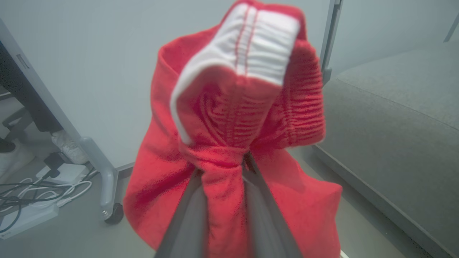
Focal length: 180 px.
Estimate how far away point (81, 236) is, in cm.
53.2
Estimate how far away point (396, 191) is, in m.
0.376
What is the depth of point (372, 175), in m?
0.425
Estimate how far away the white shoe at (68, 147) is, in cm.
88.7
